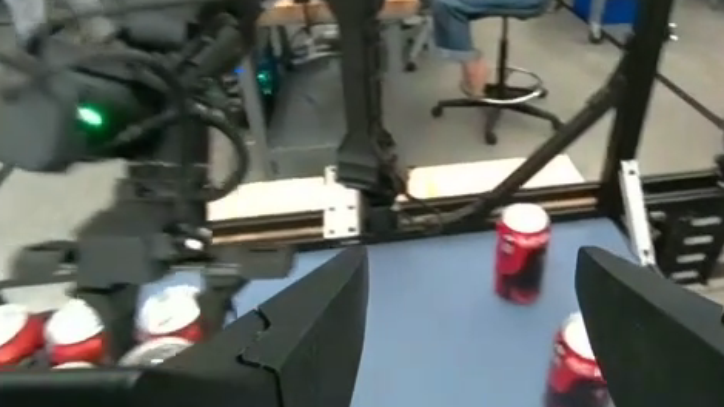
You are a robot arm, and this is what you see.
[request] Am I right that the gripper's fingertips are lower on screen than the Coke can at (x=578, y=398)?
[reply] no
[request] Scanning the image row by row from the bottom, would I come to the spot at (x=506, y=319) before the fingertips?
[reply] yes
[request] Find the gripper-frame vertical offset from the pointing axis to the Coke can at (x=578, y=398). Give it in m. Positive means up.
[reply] -0.304
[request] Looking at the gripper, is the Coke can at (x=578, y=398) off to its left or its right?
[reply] right
